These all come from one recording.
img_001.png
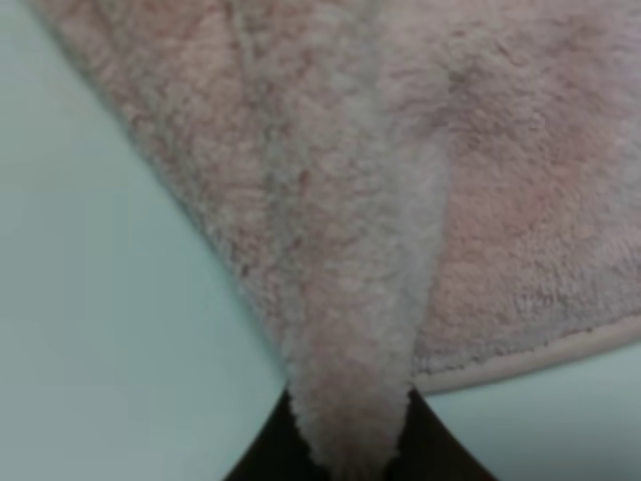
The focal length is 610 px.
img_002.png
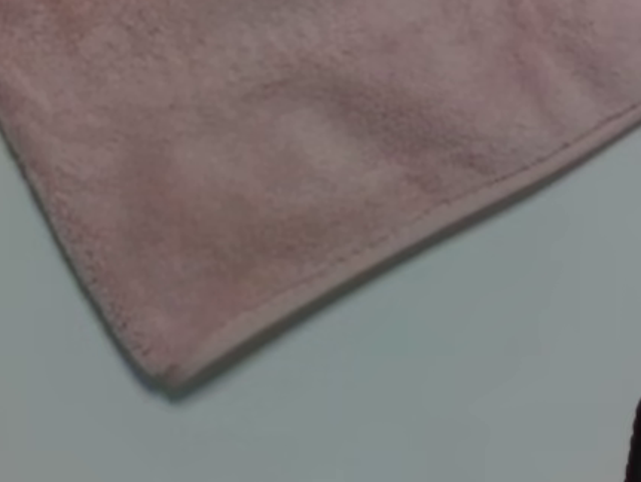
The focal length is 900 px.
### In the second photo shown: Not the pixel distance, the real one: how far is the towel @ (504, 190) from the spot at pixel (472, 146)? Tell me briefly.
Roughly 1.9 centimetres in a straight line.

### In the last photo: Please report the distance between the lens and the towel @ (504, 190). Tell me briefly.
Maybe 29.3 centimetres.

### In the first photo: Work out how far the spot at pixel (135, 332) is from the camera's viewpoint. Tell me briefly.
12.5 centimetres or so.

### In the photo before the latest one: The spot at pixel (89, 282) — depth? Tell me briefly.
I'd estimate 12.2 centimetres.

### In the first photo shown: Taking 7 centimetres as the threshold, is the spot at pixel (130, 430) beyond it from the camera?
Yes.

